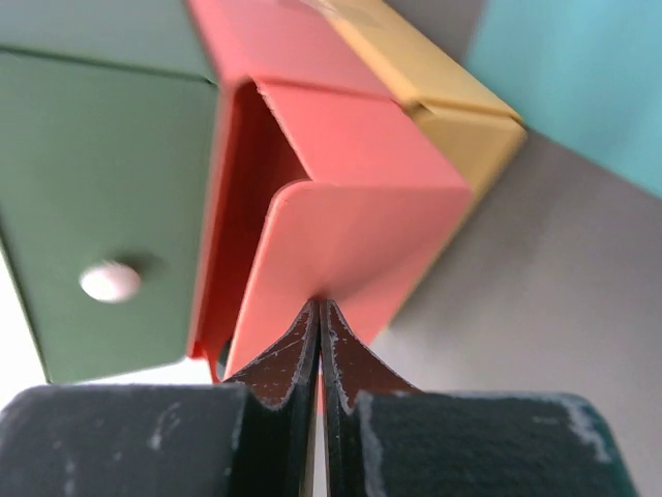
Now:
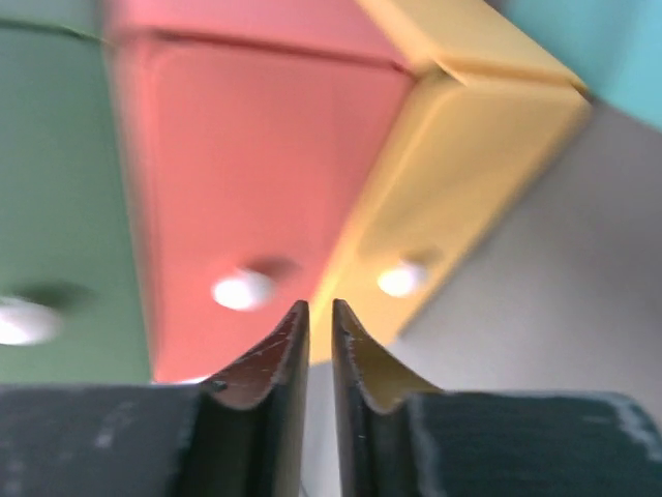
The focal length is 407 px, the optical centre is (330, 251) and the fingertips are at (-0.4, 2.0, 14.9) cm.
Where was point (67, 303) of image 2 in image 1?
[146, 270]
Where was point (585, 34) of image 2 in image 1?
[519, 82]
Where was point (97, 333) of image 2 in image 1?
[160, 301]
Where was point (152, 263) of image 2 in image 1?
[212, 242]
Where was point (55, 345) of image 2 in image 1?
[130, 305]
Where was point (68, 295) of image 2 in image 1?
[149, 263]
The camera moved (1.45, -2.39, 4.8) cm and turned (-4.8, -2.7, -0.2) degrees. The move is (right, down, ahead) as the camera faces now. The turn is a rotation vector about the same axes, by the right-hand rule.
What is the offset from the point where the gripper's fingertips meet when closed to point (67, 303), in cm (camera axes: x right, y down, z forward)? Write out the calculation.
Same point in image 1: (146, 270)
Lens distortion: small
Corrected for the turn = (146, 270) rotated by (4.8, 2.7, 0.2) degrees = (169, 235)
Disparity in x = 169 − 67 = 102 px
Pixels from centre = 169 − 330 = -161 px
Depth = (focal length × move right − pixels from centre × move ahead) ÷ disparity = (407 × 1.45 − (-161) × 4.8) ÷ 102 = (590.15 − (-772.8)) ÷ 102 = 1362.95 ÷ 102 = 13.4 cm
Right of the camera = (x − centre x) × depth ÷ focal length = (67 − 330) × 13.4 ÷ 407 = -8.7 cm
Down from the camera = (y − centre y) × depth ÷ focal length = (303 − 251) × 13.4 ÷ 407 = 1.7 cm
From the fingertips = (right, down, depth) − fingertips = (-8.7, 1.7, 13.4) − (-0.4, 2.0, 14.9) = (-8.3, -0.3, -1.5) cm
Would the fingertips close on that exact spot? no
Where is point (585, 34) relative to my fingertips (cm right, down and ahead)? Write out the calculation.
Same point in image 1: (519, 82)
Lens distortion: small
Corrected for the turn = (519, 82) rotated by (4.8, 2.7, 0.2) degrees = (552, 36)
Disparity in x = 552 − 585 = -33 px
Pixels from centre = 552 − 330 = 222 px
Depth = (focal length × move right − pixels from centre × move ahead) ÷ disparity = (407 × 1.45 − 222 × 4.8) ÷ (-33) = (590.15 − 1065.6) ÷ (-33) = -475.45 ÷ (-33) = 14.4 cm
Right of the camera ≈ 9.1 cm
Down from the camera ≈ -7.8 cm
From the fingertips = (right, down, depth) − fingertips = (9.1, -7.8, 14.4) − (-0.4, 2.0, 14.9) = (9.5, -9.8, -0.5) cm
Would the fingertips close on that exact spot? no
